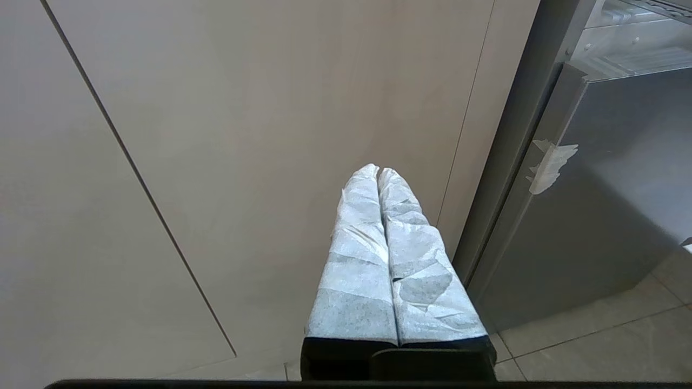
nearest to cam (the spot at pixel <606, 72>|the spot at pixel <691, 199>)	The spot at pixel <606, 72>.
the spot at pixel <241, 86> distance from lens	0.342m.
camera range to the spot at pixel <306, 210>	0.486m.
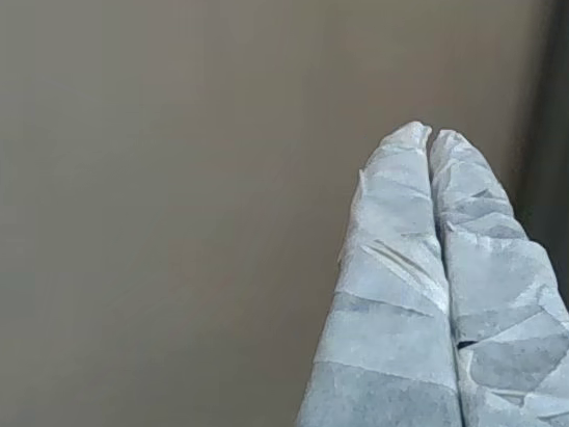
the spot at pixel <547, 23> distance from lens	0.425m.
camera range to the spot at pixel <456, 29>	0.426m.
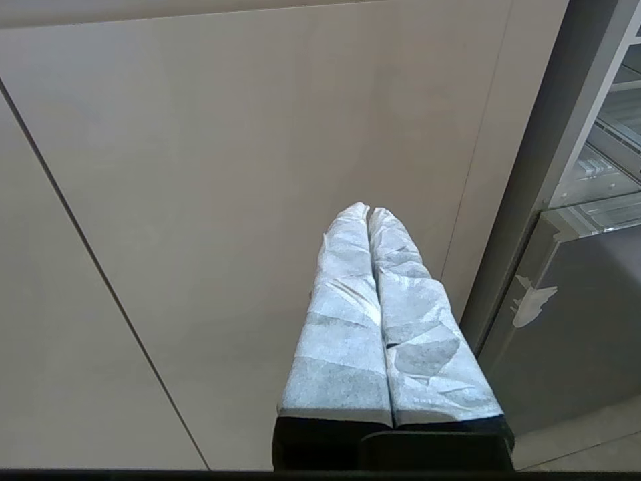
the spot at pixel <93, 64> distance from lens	0.302m.
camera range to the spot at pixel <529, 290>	0.531m.
